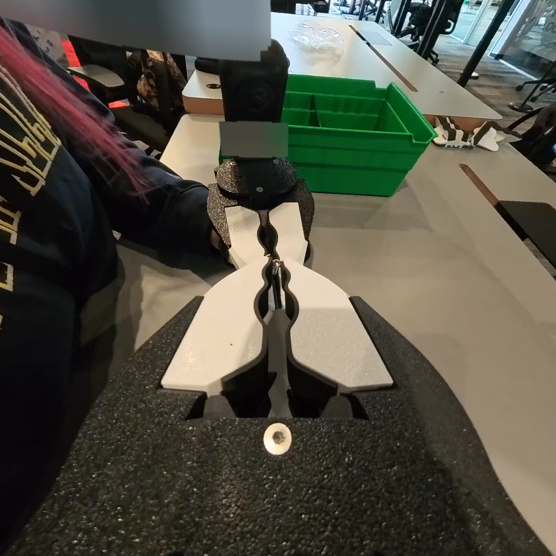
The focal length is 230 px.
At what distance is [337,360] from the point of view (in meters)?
0.07

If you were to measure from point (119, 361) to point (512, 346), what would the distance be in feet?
1.33

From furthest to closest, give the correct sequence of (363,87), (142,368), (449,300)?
(363,87)
(449,300)
(142,368)

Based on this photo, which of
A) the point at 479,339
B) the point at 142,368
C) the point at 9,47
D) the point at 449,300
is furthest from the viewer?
the point at 449,300

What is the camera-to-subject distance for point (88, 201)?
235 millimetres

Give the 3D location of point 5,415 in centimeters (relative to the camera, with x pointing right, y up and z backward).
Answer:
(-16.4, -8.3, -14.0)

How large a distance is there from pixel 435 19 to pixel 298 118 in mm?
4109

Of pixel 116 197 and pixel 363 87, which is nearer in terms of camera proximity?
pixel 116 197

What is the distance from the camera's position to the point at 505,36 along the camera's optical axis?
374.8 cm

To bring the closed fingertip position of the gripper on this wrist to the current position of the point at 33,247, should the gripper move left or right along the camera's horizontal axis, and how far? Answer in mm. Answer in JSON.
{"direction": "left", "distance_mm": 179}

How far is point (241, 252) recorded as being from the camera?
0.17m

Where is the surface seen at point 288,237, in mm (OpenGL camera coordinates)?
(8, 32, -182)

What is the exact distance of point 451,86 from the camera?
2.242 feet

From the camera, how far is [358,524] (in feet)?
0.12

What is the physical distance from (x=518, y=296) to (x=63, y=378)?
0.49 m

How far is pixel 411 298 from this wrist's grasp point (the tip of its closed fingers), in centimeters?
21.6

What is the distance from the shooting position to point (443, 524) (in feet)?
0.12

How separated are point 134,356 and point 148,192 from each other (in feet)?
0.85

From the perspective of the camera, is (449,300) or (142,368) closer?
(142,368)

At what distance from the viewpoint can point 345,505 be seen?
40 millimetres

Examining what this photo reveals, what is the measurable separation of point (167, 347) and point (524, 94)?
4.88 m

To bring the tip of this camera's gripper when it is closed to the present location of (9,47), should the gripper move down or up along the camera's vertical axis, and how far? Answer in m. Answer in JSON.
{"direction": "up", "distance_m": 0.166}

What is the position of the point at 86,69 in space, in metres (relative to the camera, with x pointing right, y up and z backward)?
(-0.654, 0.714, -0.797)

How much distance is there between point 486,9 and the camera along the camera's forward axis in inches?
157.46

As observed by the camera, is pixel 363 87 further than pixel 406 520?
Yes

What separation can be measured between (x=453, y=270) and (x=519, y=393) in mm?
149

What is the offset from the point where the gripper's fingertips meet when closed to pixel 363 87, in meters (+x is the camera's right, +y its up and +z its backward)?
(0.158, 0.340, -0.286)
